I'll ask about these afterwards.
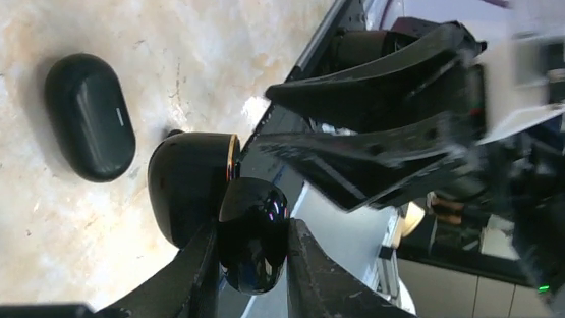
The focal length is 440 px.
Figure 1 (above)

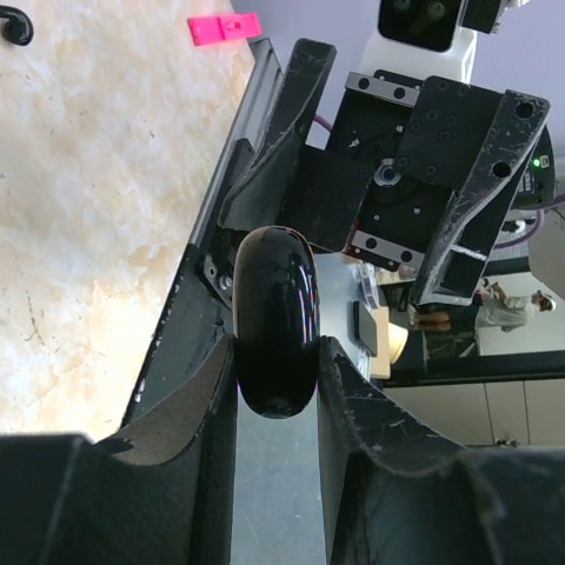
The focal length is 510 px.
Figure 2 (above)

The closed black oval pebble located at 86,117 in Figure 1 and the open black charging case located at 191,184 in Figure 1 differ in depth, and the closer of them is the open black charging case.
